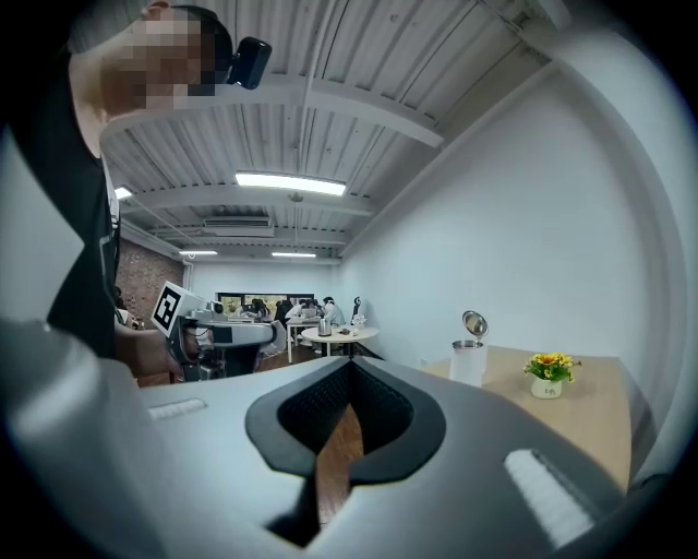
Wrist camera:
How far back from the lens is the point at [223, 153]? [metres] 1.437 m
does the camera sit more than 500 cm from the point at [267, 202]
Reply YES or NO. NO
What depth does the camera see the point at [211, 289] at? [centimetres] 417.9 cm
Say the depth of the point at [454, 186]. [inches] 51.7 in
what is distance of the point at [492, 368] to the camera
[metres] 0.660 m
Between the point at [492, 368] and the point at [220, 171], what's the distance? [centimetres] 342.0 cm
